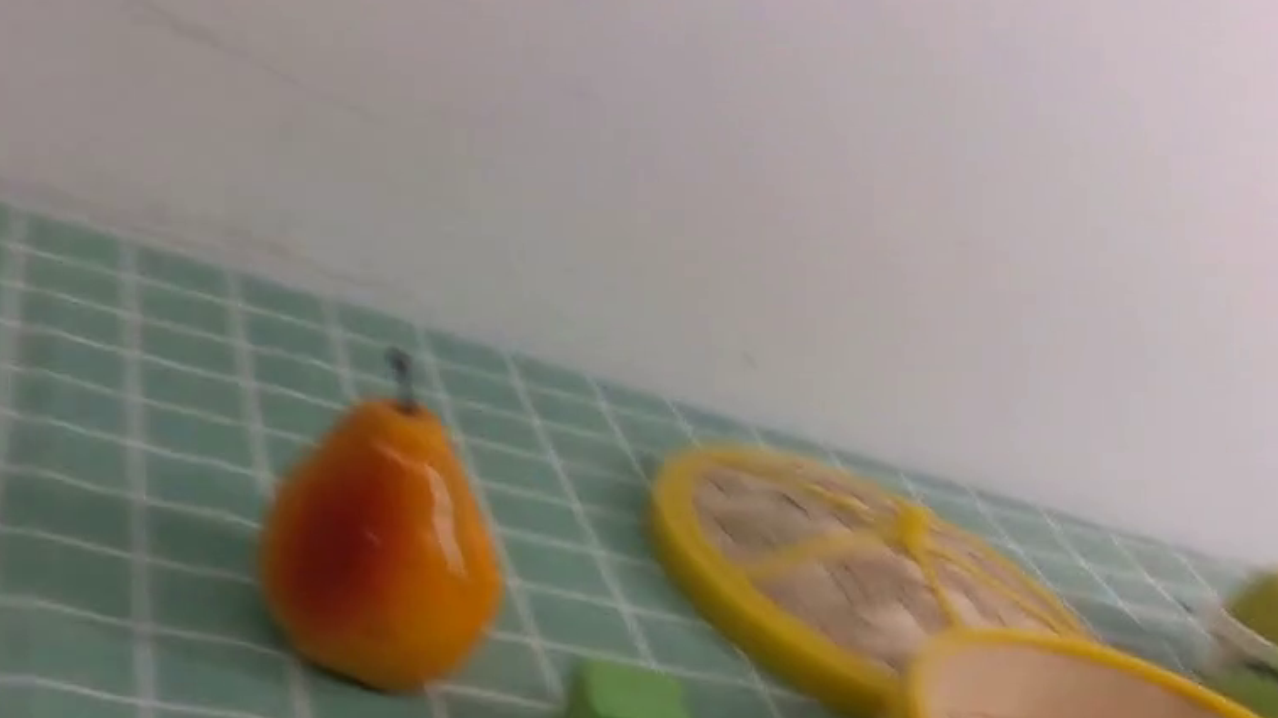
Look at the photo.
From the image, the width of the pear at (376, 541) is estimated at 7.2 centimeters.
The range from the camera to the pear at (376, 541) is 46.1 centimeters.
